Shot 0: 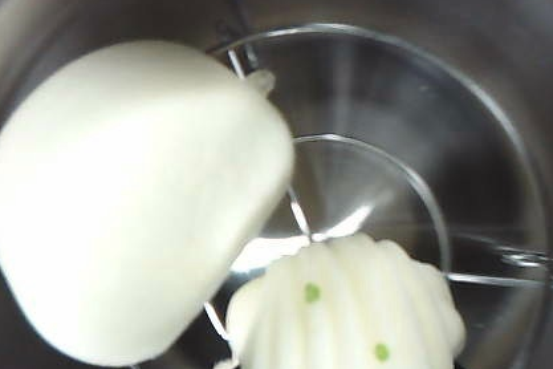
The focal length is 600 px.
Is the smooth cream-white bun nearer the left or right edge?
Left.
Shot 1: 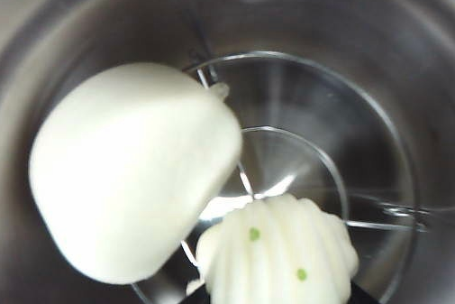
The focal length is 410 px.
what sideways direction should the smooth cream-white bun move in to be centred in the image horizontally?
Right.
